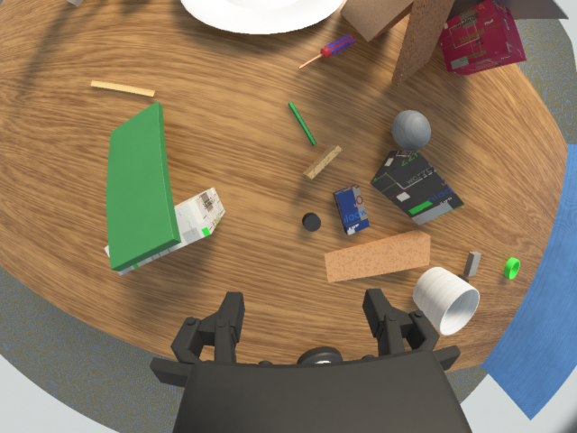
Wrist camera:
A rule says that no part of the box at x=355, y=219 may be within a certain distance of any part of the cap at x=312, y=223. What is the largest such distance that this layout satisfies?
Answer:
30 mm
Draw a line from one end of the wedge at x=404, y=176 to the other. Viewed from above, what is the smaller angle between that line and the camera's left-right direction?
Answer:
34 deg
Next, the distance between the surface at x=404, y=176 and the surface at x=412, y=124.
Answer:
71 mm
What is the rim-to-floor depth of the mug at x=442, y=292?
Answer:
90 mm
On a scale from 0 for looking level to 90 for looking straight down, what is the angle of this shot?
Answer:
74 deg
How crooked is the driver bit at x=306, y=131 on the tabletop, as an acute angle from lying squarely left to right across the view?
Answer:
59 deg
